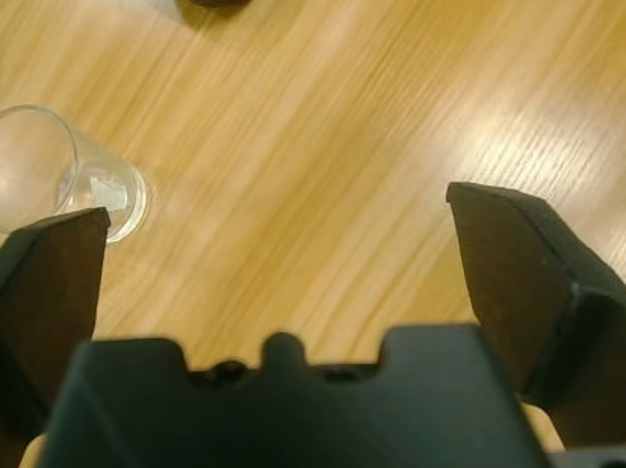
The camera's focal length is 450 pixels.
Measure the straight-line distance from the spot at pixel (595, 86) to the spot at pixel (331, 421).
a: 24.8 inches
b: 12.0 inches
b
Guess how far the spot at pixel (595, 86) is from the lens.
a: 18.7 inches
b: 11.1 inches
b
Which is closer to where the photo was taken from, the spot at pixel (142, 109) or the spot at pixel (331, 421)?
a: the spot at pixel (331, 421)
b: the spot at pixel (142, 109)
a
